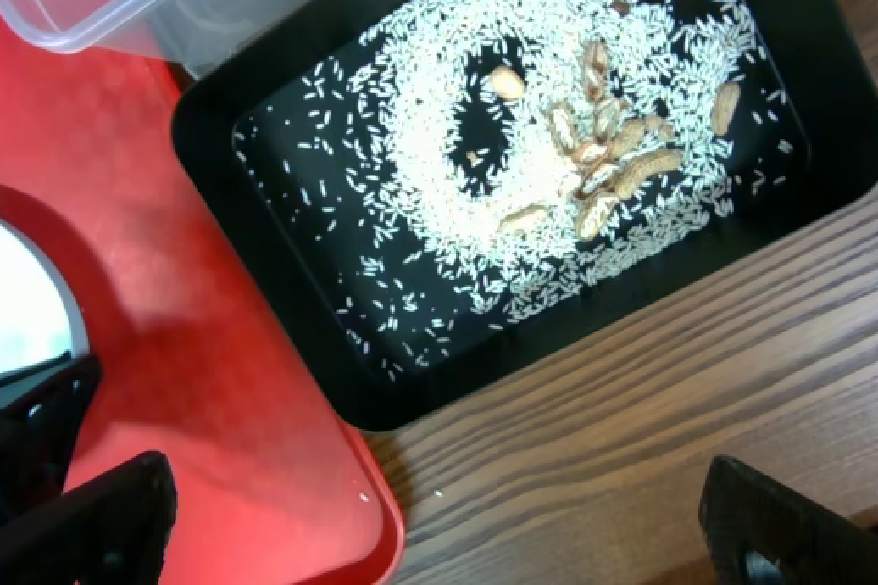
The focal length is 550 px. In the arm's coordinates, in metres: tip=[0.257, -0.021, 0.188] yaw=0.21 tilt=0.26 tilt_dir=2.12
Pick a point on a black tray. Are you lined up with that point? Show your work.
Black tray: at (836, 124)
Spot straight below the gripper: (472, 278)
Offset right in the image ≈ 0.160 m
Offset up in the image ≈ 0.074 m
Image right, in the arm's axes = (cos(yaw), sin(yaw)) = (cos(0.21), sin(0.21)) = (0.978, 0.208)
Image up, in the arm's axes = (-sin(yaw), cos(yaw)) = (-0.208, 0.978)
Move = offset right × image right + offset up × image up = 0.160 × (0.978, 0.208) + 0.074 × (-0.208, 0.978) = (0.141, 0.106) m
New position = tip + move = (0.257, -0.021) + (0.141, 0.106) = (0.398, 0.085) m
Distance to move = √(0.141² + 0.106²) = 0.176 m
Lined up (within 0.02 m)? 0.176 ≥ 0.02, so no
